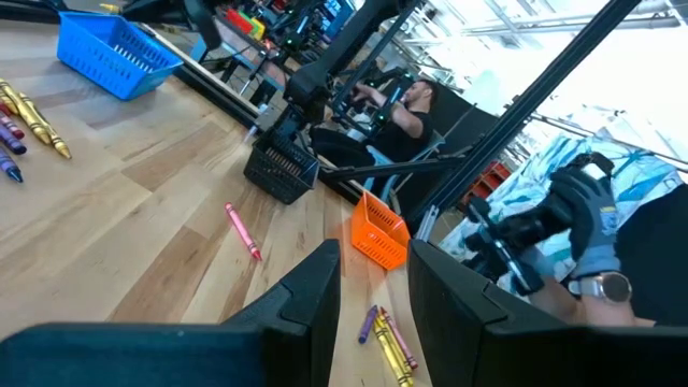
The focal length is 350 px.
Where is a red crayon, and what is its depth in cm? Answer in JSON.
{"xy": [230, 210], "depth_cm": 43.8}
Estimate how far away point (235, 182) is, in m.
0.511
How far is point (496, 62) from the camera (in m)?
3.932
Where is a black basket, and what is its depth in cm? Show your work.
Location: (292, 177)
Opposite edges: (253, 150), (312, 187)
Apparent span = sqrt((312 - 253)^2 + (187 - 150)^2) = 70 px
Physical span ≈ 10.4 cm
Distance from the camera = focal length * physical span / apparent span = 350 * 10.4 / 70 = 52.0 cm
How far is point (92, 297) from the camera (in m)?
0.243
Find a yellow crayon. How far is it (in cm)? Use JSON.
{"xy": [378, 331], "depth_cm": 45.4}
